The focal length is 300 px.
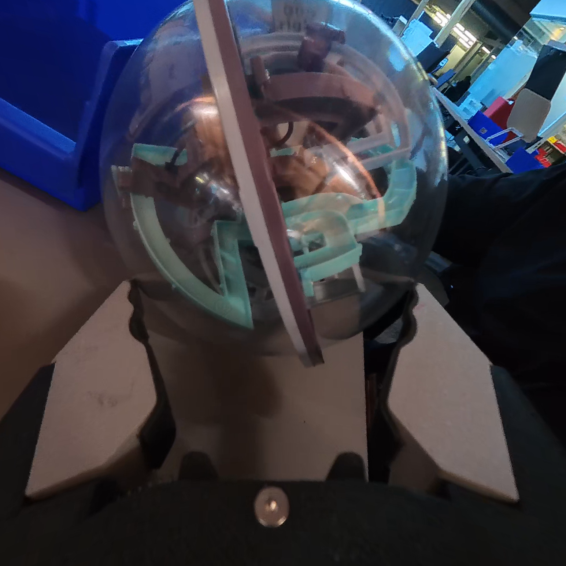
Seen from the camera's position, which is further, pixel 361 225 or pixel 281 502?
pixel 361 225

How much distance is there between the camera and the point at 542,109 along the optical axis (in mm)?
1960

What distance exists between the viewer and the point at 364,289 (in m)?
0.103

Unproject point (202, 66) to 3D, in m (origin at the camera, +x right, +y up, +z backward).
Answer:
(-0.024, 0.064, -0.091)

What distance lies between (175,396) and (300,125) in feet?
0.446

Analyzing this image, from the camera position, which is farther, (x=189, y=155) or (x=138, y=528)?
(x=189, y=155)

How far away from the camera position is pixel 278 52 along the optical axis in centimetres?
9.4

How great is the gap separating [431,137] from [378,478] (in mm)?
261

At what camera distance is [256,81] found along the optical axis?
0.090m

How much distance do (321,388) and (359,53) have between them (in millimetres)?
176

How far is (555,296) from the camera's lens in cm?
28.6

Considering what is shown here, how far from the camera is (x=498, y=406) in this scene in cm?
7.1

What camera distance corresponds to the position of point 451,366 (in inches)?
3.22

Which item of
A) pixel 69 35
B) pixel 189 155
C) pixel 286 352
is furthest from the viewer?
pixel 69 35

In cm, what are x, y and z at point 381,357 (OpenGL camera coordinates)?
(10.6, -8.2, -31.8)

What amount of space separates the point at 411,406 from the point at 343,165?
0.230 ft

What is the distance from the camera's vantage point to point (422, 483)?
0.060m
